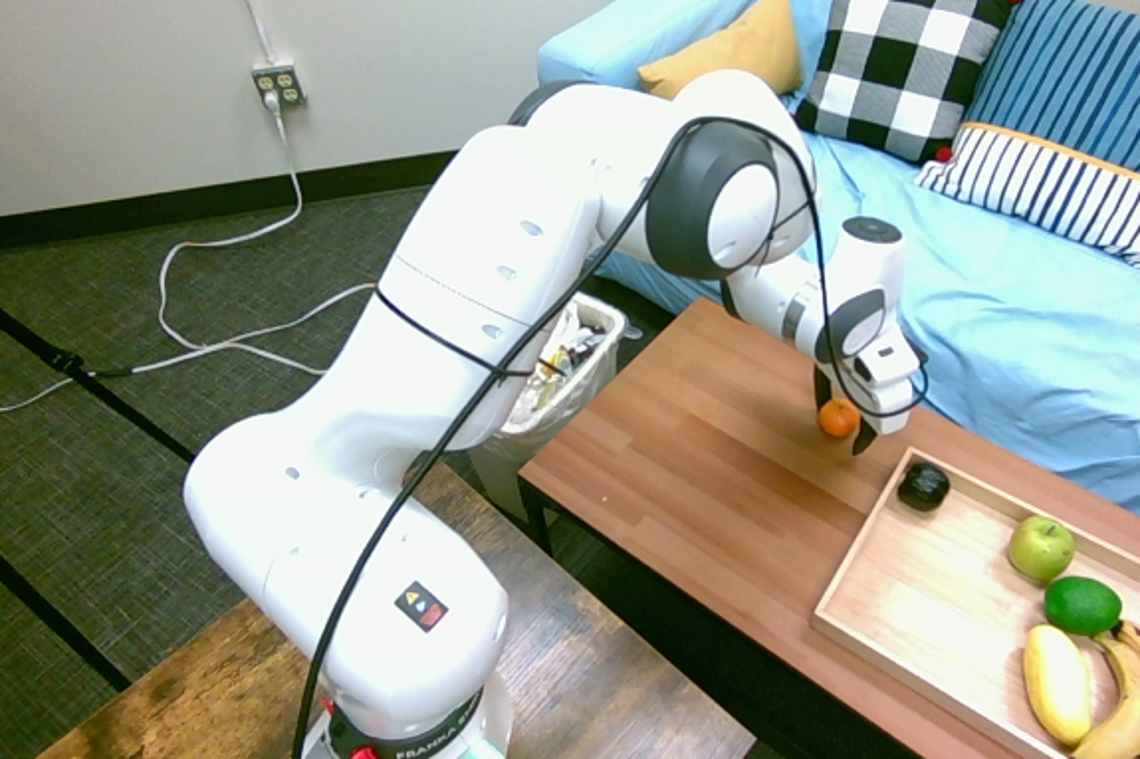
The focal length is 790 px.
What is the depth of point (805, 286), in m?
0.861
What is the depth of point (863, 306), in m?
0.842
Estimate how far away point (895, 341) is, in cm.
94.6
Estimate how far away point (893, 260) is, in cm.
87.3
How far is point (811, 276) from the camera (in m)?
0.869
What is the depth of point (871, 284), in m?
0.862
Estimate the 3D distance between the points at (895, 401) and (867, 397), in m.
0.043
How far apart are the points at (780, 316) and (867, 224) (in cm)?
14.2
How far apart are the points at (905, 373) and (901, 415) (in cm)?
5.9
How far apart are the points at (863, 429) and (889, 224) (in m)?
0.285
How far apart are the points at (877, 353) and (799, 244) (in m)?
0.313
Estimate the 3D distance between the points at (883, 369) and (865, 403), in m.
0.076
